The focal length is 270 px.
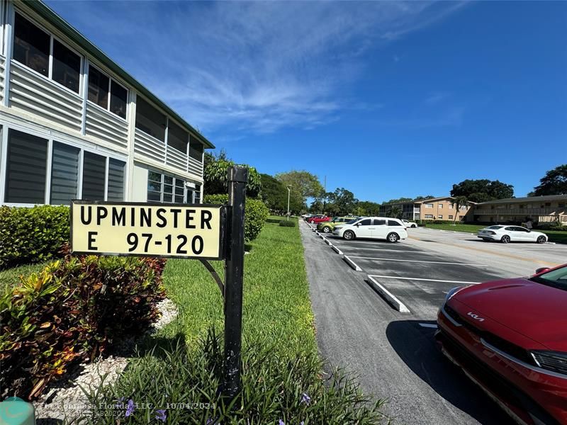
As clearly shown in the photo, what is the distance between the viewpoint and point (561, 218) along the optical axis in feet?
142

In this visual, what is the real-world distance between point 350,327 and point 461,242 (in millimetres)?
21841

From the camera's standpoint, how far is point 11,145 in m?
5.79

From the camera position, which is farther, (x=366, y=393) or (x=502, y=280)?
(x=502, y=280)

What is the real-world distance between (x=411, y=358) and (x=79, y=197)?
8532 millimetres

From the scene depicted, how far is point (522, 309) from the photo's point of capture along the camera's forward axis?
2.60 metres

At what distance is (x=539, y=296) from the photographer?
2873 millimetres

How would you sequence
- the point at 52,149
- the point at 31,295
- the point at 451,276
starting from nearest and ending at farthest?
the point at 31,295, the point at 52,149, the point at 451,276

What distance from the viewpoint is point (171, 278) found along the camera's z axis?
5641mm

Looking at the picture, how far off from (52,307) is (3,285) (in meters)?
2.68

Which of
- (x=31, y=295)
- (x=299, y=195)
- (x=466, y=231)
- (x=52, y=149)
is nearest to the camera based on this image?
(x=31, y=295)

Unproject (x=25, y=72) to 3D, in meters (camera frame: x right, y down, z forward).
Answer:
(-5.72, -3.10, 6.07)

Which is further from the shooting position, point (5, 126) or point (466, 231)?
point (466, 231)

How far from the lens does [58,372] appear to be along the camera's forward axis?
2.20 metres

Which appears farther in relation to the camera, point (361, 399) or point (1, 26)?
point (1, 26)

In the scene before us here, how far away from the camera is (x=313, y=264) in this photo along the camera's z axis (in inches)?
356

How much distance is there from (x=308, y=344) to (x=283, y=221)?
28.4m

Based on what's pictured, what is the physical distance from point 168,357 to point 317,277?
532 centimetres

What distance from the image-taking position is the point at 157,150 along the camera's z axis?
12.1 meters

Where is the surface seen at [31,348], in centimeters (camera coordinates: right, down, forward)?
(-190, 103, 207)

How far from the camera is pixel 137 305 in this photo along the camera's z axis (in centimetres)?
318

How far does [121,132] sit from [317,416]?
10.3 meters

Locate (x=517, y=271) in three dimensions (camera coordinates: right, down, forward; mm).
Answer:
(8252, 2085, 9672)
